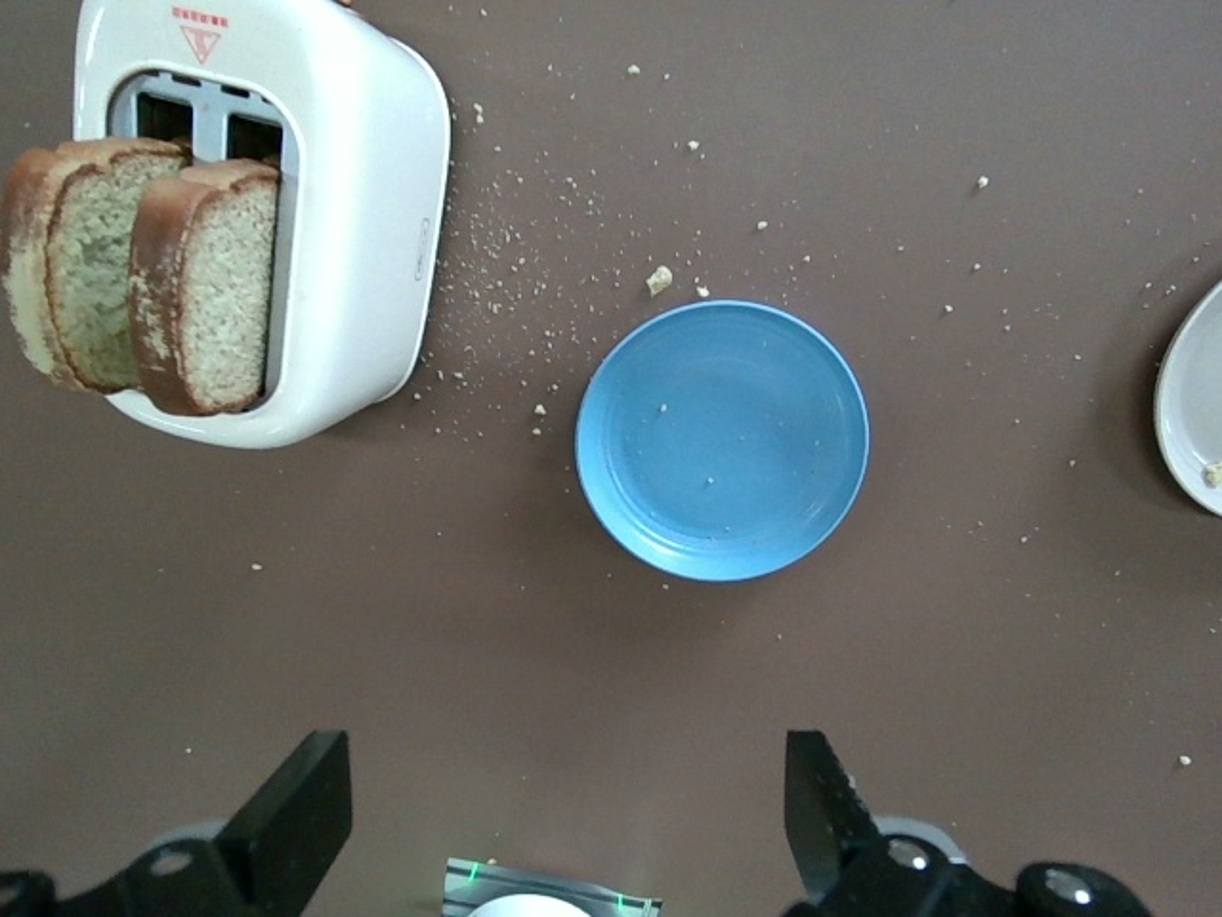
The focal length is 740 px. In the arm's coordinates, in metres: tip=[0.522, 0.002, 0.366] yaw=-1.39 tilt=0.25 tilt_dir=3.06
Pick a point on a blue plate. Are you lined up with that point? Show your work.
Blue plate: pixel (722, 428)
Going straight down, the gripper lands at: (636, 383)
Offset right in the picture ≈ 0.059 m
Offset up in the picture ≈ -0.033 m
Picture right, in the arm's axes = (cos(yaw), sin(yaw)) = (cos(-1.39), sin(-1.39)) = (0.180, -0.984)
Picture up, in the arm's axes = (-sin(yaw), cos(yaw)) = (0.984, 0.180)
Move = offset right × picture right + offset up × picture up = 0.059 × (0.180, -0.984) + (-0.033) × (0.984, 0.180) = (-0.022, -0.064) m
Goal = tip + move = (0.522, 0.002) + (-0.022, -0.064) = (0.500, -0.062) m
Length of the move = √((-0.022)² + (-0.064)²) = 0.068 m
Lined up (within 0.02 m)? 0.068 ≥ 0.02, so no
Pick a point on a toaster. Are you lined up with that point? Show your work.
Toaster: pixel (294, 81)
Going straight down, the gripper lands at: (636, 383)
Offset right in the picture ≈ -0.141 m
Offset up in the picture ≈ 0.169 m
Picture right, in the arm's axes = (cos(yaw), sin(yaw)) = (cos(-1.39), sin(-1.39)) = (0.180, -0.984)
Picture up, in the arm's axes = (-sin(yaw), cos(yaw)) = (0.984, 0.180)
Move = offset right × picture right + offset up × picture up = -0.141 × (0.180, -0.984) + 0.169 × (0.984, 0.180) = (0.141, 0.169) m
Goal = tip + move = (0.522, 0.002) + (0.141, 0.169) = (0.663, 0.171) m
Length of the move = √(0.141² + 0.169²) = 0.220 m
Lined up (within 0.02 m)? 0.220 ≥ 0.02, so no
